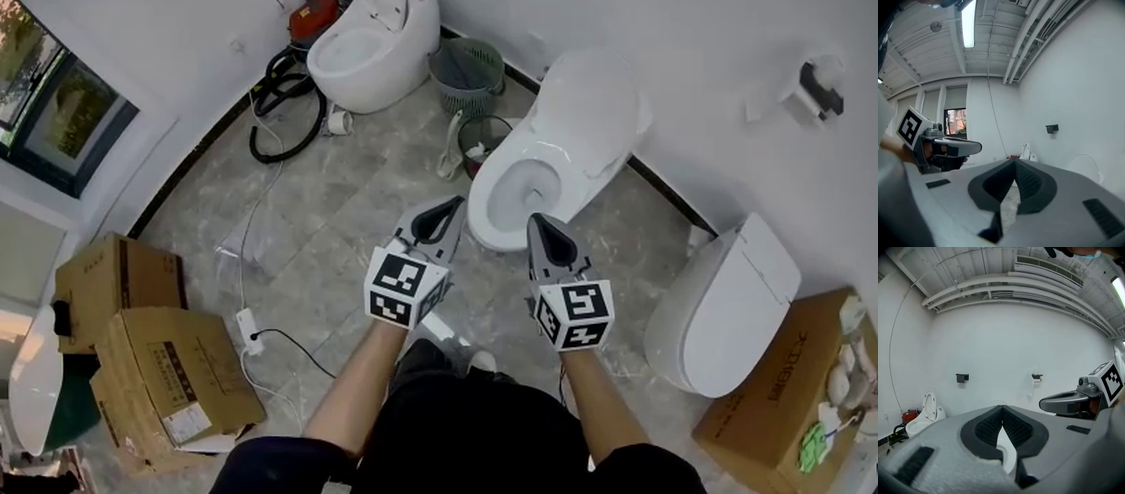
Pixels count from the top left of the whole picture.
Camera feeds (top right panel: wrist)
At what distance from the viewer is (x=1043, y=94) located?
114.3 cm

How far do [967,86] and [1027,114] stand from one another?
74.18 inches

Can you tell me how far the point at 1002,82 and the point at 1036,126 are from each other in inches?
67.51

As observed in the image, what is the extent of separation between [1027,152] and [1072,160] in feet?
2.597

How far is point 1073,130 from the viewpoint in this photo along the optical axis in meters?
0.648

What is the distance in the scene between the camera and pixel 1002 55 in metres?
1.488

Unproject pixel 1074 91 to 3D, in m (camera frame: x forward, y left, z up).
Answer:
(0.584, -0.874, 0.399)

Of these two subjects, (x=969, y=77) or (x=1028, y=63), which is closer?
(x=1028, y=63)

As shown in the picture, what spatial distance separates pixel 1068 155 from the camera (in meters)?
0.710

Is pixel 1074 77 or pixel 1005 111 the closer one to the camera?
pixel 1074 77

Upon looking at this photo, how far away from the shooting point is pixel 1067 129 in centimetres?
74.2

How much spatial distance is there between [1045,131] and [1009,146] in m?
1.048

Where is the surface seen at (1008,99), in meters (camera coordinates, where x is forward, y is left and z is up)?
(2.100, -0.197, 0.728)

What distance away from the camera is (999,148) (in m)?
1.883

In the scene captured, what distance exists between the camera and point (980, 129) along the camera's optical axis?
1885mm

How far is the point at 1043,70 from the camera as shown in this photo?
104.5 cm

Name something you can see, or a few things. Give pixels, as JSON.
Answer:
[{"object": "raised lid", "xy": [1084, 169]}]

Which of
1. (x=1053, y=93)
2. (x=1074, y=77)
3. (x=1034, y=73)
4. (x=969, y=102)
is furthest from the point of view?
(x=969, y=102)
